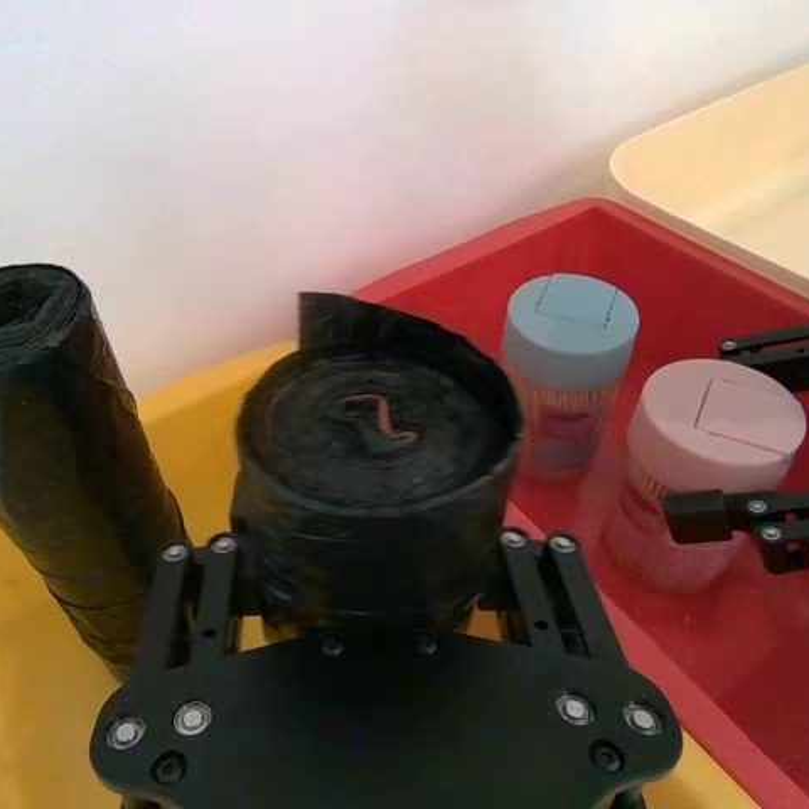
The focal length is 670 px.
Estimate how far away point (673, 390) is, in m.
0.220
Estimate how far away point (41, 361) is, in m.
0.136
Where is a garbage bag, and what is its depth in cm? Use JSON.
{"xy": [371, 455], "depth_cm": 11.6}
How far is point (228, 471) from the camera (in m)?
0.281
